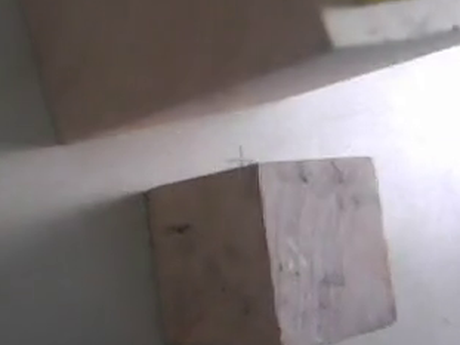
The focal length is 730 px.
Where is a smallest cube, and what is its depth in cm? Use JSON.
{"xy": [269, 252], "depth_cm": 14.5}
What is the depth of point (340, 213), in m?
0.16
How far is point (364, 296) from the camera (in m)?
0.16
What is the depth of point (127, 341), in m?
0.17
